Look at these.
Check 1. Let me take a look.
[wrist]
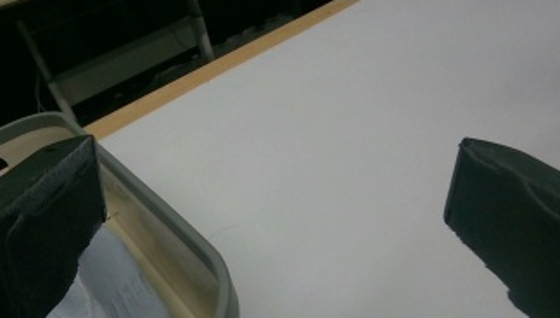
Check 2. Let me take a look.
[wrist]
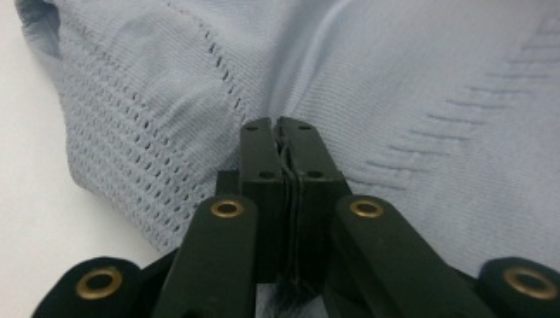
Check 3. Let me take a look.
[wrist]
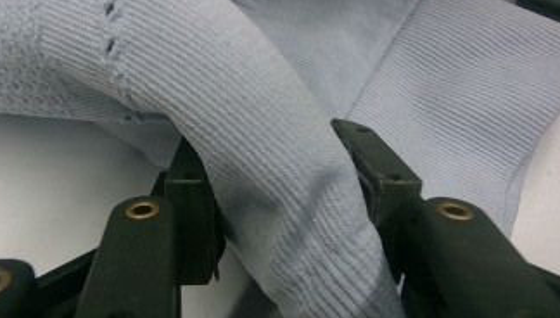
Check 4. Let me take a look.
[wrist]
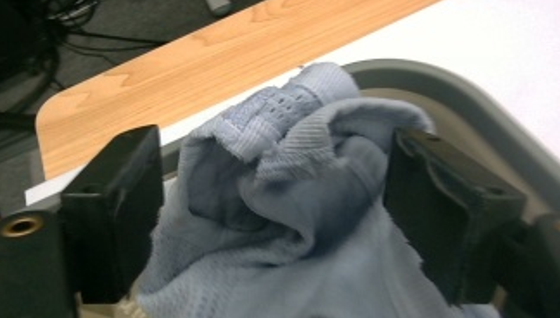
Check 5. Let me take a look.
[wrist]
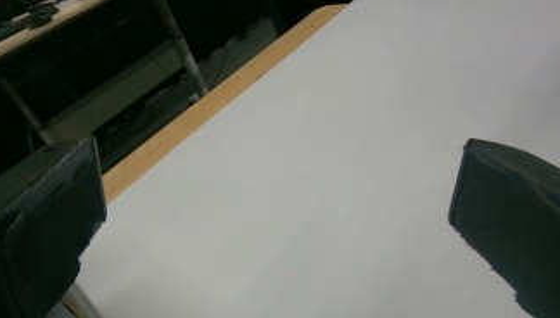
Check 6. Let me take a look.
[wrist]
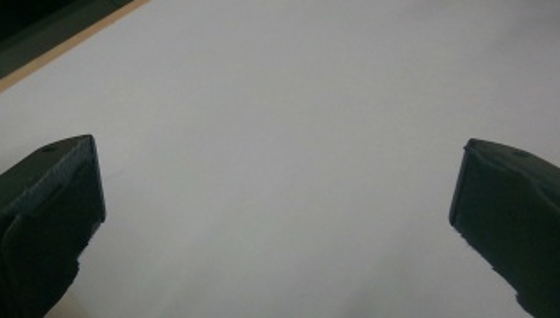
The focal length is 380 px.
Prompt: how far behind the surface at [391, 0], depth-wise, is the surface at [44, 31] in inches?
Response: That's about 47.6 inches.

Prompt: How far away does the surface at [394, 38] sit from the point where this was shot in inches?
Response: It's roughly 10.8 inches from the lens.

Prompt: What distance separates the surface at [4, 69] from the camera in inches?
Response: Roughly 56.3 inches from the viewpoint.

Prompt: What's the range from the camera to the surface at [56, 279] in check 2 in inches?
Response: Depth: 4.4 inches.

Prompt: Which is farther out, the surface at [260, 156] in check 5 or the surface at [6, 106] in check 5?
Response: The surface at [6, 106] in check 5 sits farther back.

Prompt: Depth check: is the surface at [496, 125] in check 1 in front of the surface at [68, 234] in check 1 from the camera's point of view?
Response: no

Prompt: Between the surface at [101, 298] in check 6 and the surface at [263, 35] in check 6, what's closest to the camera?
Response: Going with the surface at [101, 298] in check 6.

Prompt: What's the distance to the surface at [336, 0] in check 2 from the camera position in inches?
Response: Maybe 5.3 inches.

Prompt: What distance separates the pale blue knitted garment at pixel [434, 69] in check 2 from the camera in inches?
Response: 4.5 inches, roughly.

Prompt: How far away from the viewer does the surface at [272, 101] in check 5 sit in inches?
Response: Somewhere near 18.0 inches.

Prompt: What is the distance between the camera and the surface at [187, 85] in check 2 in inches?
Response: Approximately 3.9 inches.

